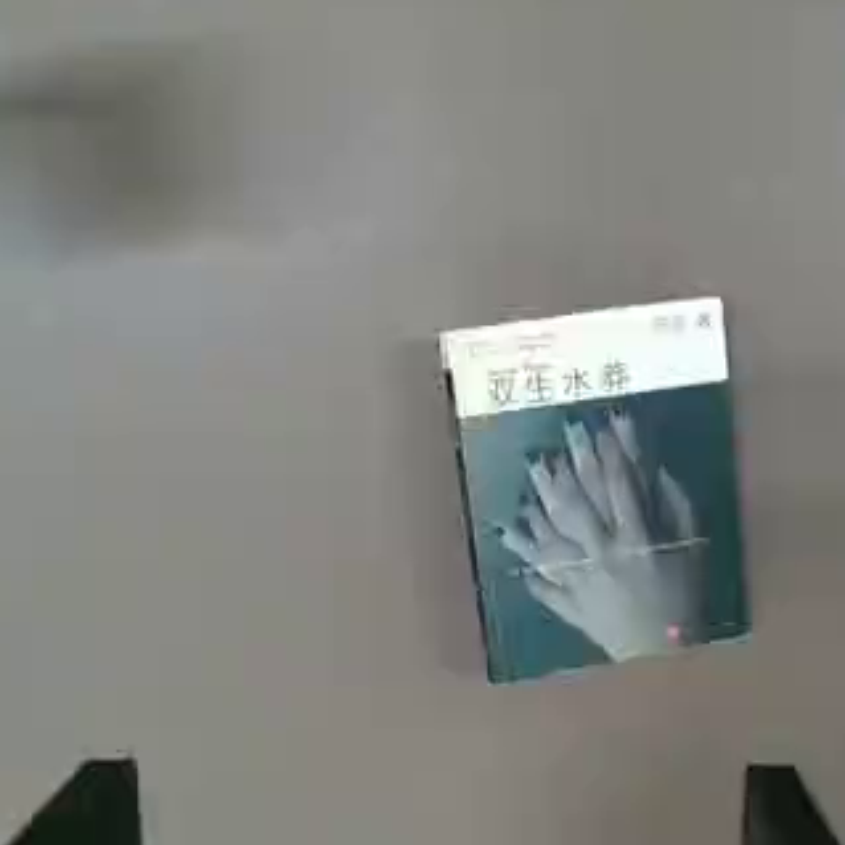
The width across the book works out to 166 mm.
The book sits 600 mm from the camera.
